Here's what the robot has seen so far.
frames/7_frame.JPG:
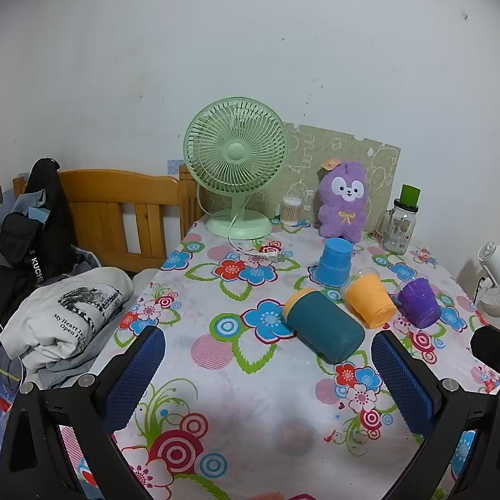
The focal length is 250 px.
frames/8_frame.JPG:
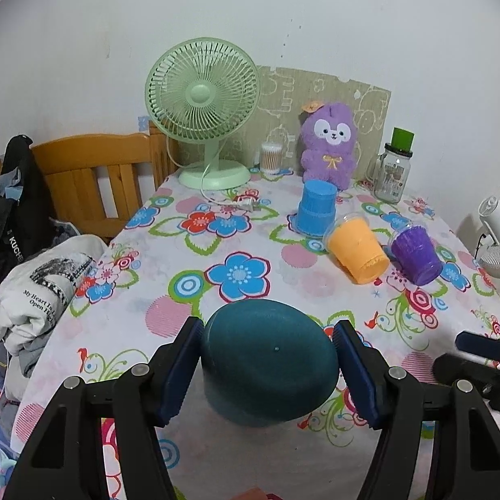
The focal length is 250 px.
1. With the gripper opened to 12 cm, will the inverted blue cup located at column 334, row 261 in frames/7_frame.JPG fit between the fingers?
Yes.
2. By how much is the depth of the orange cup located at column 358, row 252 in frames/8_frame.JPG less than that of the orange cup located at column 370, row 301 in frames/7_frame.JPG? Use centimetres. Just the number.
5.1
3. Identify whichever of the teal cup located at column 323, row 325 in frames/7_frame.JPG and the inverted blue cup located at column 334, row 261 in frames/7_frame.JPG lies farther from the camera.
inverted blue cup
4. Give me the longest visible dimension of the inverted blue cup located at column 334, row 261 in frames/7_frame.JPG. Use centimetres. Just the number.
9.3
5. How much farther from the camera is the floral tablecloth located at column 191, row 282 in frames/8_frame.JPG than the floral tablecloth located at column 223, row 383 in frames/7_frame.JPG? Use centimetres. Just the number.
4.1
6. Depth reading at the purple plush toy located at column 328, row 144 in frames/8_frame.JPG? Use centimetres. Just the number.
52.9
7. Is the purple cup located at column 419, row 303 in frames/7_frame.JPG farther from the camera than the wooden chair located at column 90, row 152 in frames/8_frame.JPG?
No.
